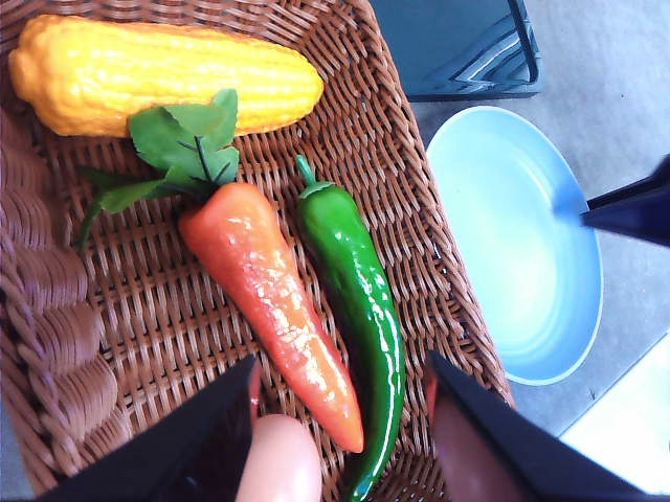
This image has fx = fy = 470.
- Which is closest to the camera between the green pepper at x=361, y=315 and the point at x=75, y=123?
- the point at x=75, y=123
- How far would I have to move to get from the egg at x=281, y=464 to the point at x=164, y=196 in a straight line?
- 12.1 cm
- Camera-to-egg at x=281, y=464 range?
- 18.6 cm
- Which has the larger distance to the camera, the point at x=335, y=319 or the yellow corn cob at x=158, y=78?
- the point at x=335, y=319
